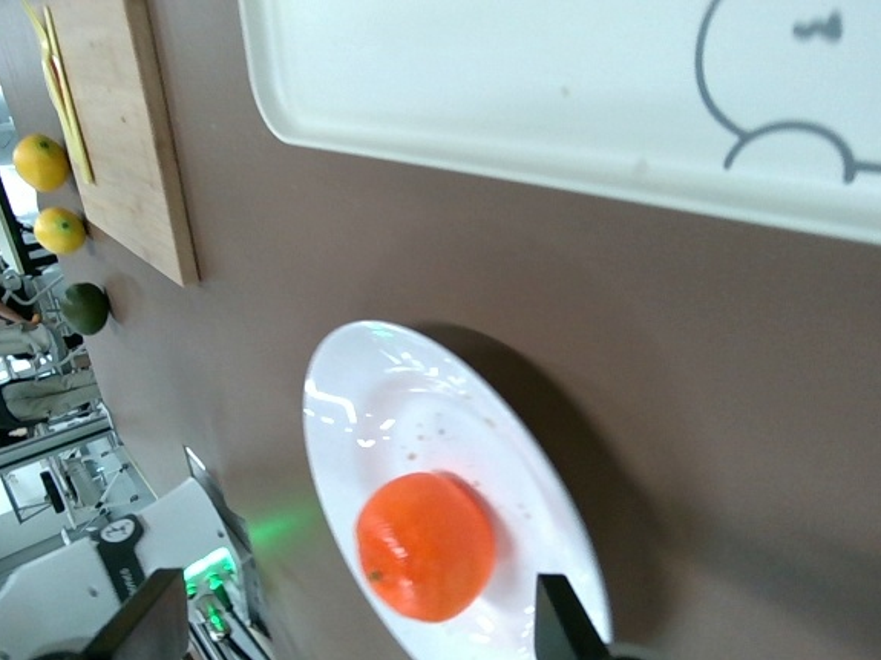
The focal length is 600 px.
Input: Quick one: depth of the white plate located at (396, 406)?
Output: 327 mm.
Input: Quick one: depth of the orange located at (426, 539)?
Output: 277 mm.
Input: Up or down, and how much, to bring the fingers in line with the white plate located at (396, 406) in the wrist camera picture?
Output: Up: 20 mm.
Input: How far across, left or right, is the orange located at (426, 539) from the jaws?
Output: Right: 22 mm.
